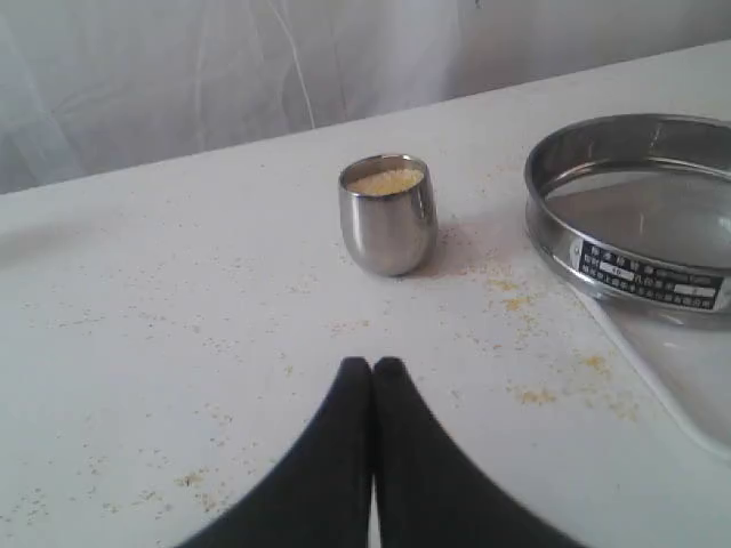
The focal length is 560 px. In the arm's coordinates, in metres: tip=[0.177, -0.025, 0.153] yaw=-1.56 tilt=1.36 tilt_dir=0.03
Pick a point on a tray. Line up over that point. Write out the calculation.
Tray: pixel (687, 383)
Going straight down, the gripper lands: below the image
Error right in the image ≈ 0.163 m
Error up in the image ≈ 0.140 m
Image right, in the arm's axes = (cos(yaw), sin(yaw)) = (cos(-1.56), sin(-1.56)) = (0.011, -1.000)
Image up, in the arm's axes = (-sin(yaw), cos(yaw)) = (1.000, 0.011)
Move = error right * image right + error up * image up = 0.163 * (0.011, -1.000) + 0.140 * (1.000, 0.011) = (0.142, -0.161) m
Goal = tip + move = (0.177, -0.025) + (0.142, -0.161) = (0.319, -0.186) m
Length of the move = sqrt(0.142^2 + (-0.161)^2) = 0.215 m
Lined up already (within 0.02 m)? 0.215 >= 0.02, so no
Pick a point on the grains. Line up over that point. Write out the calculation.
Grains: pixel (386, 180)
Going straight down, the gripper lands: below the image
Error right in the image ≈ 0.006 m
Error up in the image ≈ 0.295 m
Image right, in the arm's axes = (cos(yaw), sin(yaw)) = (cos(-1.56), sin(-1.56)) = (0.011, -1.000)
Image up, in the arm's axes = (-sin(yaw), cos(yaw)) = (1.000, 0.011)
Move = error right * image right + error up * image up = 0.006 * (0.011, -1.000) + 0.295 * (1.000, 0.011) = (0.295, -0.003) m
Goal = tip + move = (0.177, -0.025) + (0.295, -0.003) = (0.472, -0.028) m
Length of the move = sqrt(0.295^2 + (-0.003)^2) = 0.295 m
Lined up already (within 0.02 m)? 0.295 >= 0.02, so no
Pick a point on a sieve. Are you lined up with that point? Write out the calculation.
Sieve: pixel (552, 222)
Going straight down, the gripper lands: below the image
Error right in the image ≈ 0.111 m
Error up in the image ≈ 0.233 m
Image right, in the arm's axes = (cos(yaw), sin(yaw)) = (cos(-1.56), sin(-1.56)) = (0.011, -1.000)
Image up, in the arm's axes = (-sin(yaw), cos(yaw)) = (1.000, 0.011)
Move = error right * image right + error up * image up = 0.111 * (0.011, -1.000) + 0.233 * (1.000, 0.011) = (0.234, -0.108) m
Goal = tip + move = (0.177, -0.025) + (0.234, -0.108) = (0.411, -0.133) m
Length of the move = sqrt(0.234^2 + (-0.108)^2) = 0.258 m
Lined up (within 0.02 m)? 0.258 >= 0.02, so no
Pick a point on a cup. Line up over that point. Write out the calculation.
Cup: pixel (388, 222)
Going straight down, the gripper lands: below the image
Error right in the image ≈ 0.006 m
Error up in the image ≈ 0.251 m
Image right, in the arm's axes = (cos(yaw), sin(yaw)) = (cos(-1.56), sin(-1.56)) = (0.011, -1.000)
Image up, in the arm's axes = (-sin(yaw), cos(yaw)) = (1.000, 0.011)
Move = error right * image right + error up * image up = 0.006 * (0.011, -1.000) + 0.251 * (1.000, 0.011) = (0.251, -0.003) m
Goal = tip + move = (0.177, -0.025) + (0.251, -0.003) = (0.428, -0.028) m
Length of the move = sqrt(0.251^2 + (-0.003)^2) = 0.251 m
Lined up already (within 0.02 m)? 0.251 >= 0.02, so no
